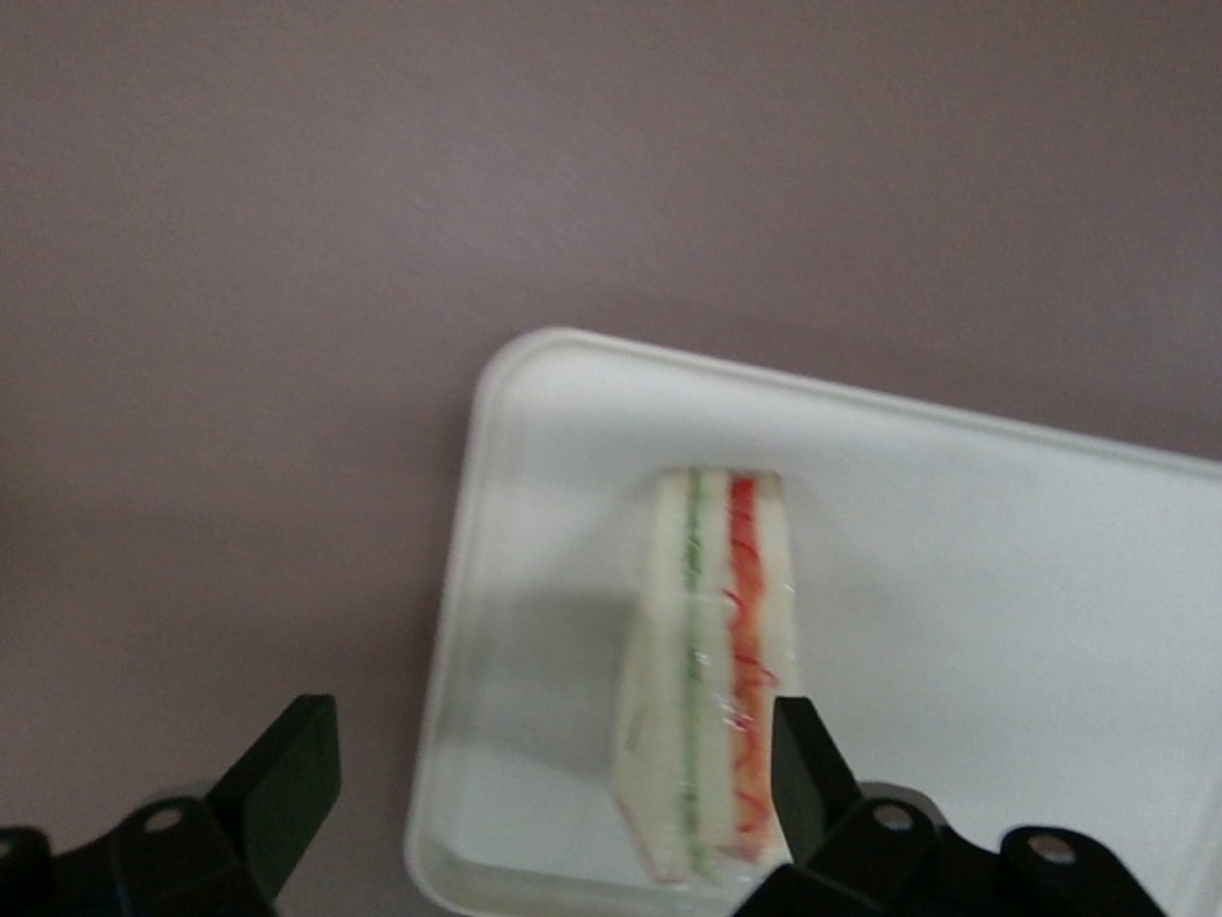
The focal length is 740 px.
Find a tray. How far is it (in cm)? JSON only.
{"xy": [993, 554], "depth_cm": 31.2}
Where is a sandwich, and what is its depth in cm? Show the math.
Pixel: (703, 675)
Opposite edges: (691, 877), (725, 470)
Apparent span = √((725 - 691)² + (877 - 470)²) = 408 px
Real span ≈ 14.5 cm
Depth = focal length · real span / apparent span = 740 · 14.5 / 408 = 26.3 cm
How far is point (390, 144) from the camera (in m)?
0.273
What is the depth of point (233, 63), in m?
0.266
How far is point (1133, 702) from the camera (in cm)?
32.8
